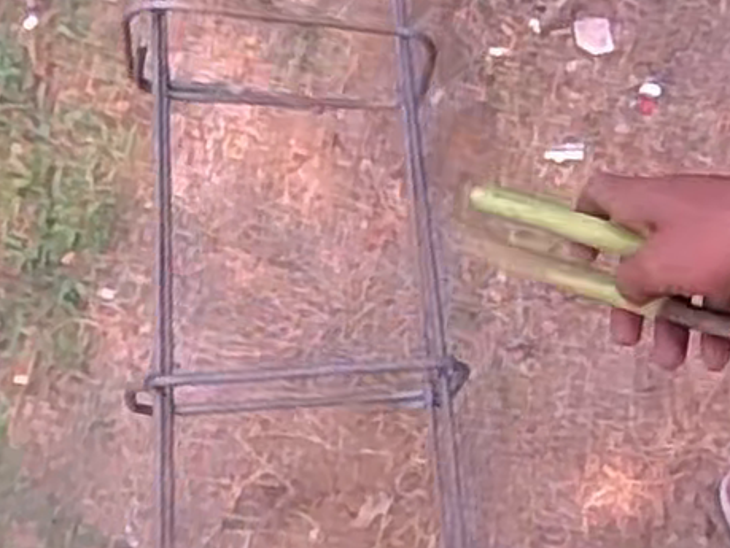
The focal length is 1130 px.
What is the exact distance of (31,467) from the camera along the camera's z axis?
1471 millimetres

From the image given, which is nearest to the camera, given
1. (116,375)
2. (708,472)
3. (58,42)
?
(708,472)

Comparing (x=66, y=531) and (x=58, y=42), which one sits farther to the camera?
(x=58, y=42)

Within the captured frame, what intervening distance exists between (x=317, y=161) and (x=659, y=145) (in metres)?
0.45

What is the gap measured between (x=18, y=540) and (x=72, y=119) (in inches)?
21.81

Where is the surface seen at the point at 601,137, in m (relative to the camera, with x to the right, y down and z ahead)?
(0.313, -0.181, 1.475)

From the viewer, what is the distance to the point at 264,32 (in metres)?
1.51

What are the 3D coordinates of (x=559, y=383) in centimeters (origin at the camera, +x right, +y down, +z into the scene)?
(24.1, 13.7, 139.5)

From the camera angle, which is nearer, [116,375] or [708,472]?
[708,472]

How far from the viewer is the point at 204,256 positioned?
1478mm

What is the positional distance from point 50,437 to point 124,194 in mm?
322

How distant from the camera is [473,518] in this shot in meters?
1.35

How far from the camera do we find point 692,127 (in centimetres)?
146.5

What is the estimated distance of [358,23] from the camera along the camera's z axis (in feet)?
4.93

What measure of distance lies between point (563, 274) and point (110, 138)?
3.524 ft

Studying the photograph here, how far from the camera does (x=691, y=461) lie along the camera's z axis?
1343 millimetres

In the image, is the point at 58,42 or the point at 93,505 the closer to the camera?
the point at 93,505

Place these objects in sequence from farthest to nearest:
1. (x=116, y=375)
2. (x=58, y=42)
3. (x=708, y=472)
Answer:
(x=58, y=42) → (x=116, y=375) → (x=708, y=472)

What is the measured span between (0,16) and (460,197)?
706 millimetres

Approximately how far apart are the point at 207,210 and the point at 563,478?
0.57 m

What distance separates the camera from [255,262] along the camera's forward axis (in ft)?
4.78

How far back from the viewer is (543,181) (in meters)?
1.47

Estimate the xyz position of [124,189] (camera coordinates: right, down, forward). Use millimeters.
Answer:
(-309, -110, 1521)
